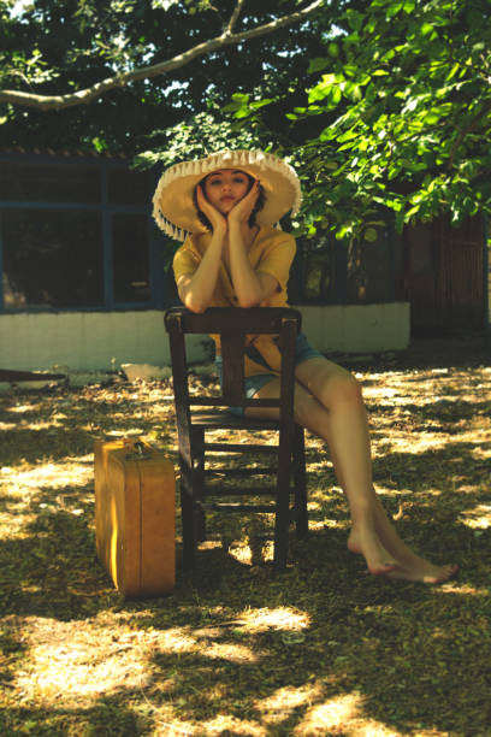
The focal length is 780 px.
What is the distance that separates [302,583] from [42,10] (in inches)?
425

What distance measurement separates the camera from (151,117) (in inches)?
471

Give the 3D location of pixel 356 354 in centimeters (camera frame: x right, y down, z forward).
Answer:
(182, -23, 1272)

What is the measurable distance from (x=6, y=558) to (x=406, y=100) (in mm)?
3645

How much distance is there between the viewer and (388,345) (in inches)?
556

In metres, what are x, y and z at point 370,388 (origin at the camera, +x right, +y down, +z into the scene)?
(1.52, 0.24, 9.48)

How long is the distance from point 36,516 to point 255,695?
7.81 ft

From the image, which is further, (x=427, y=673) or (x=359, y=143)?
(x=359, y=143)

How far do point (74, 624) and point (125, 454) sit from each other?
0.72 meters

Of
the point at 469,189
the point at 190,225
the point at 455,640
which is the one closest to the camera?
the point at 455,640

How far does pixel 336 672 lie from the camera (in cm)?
259

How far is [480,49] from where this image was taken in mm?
4086

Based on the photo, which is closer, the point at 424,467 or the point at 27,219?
the point at 424,467

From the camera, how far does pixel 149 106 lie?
39.4 feet

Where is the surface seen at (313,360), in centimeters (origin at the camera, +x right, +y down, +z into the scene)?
(31, -4, 351)

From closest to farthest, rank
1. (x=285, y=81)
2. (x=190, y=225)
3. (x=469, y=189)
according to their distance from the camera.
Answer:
(x=190, y=225) < (x=469, y=189) < (x=285, y=81)

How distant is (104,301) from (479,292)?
354 inches

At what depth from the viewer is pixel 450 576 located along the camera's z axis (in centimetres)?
329

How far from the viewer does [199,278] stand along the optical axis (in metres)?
3.37

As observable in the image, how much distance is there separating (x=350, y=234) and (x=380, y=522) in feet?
10.3

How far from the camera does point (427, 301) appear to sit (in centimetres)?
1656

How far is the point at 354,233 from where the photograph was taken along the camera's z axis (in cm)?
562

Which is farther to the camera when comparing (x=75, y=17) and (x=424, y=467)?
(x=75, y=17)
